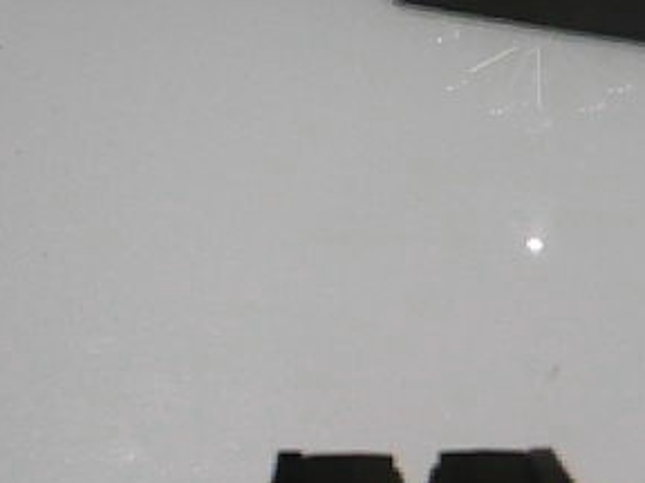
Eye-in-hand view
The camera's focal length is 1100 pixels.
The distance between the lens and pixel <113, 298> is 36.5 cm.
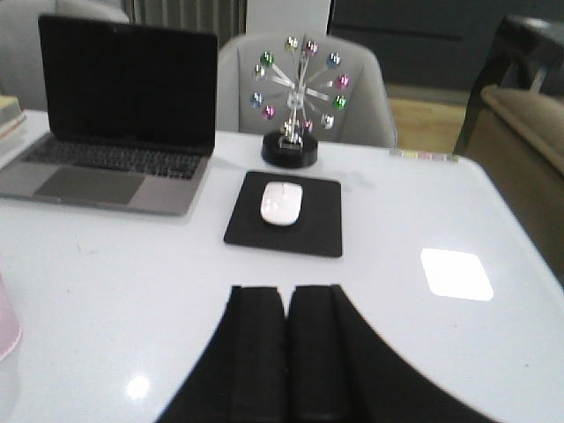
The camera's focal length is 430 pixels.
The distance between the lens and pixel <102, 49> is 73.0 cm.
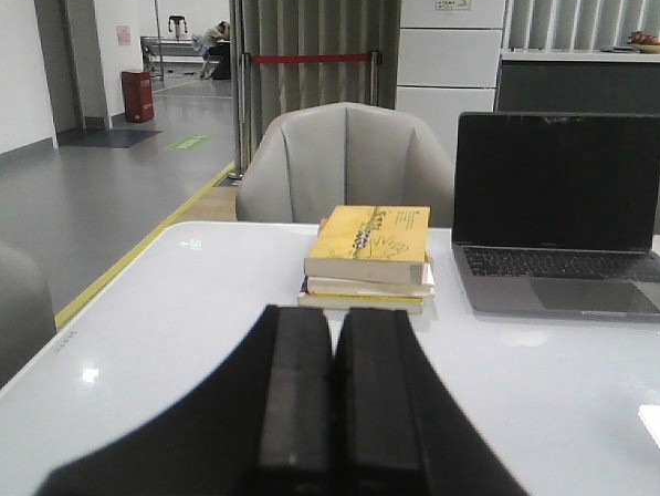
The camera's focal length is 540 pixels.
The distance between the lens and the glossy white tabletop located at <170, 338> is 61.2 cm.
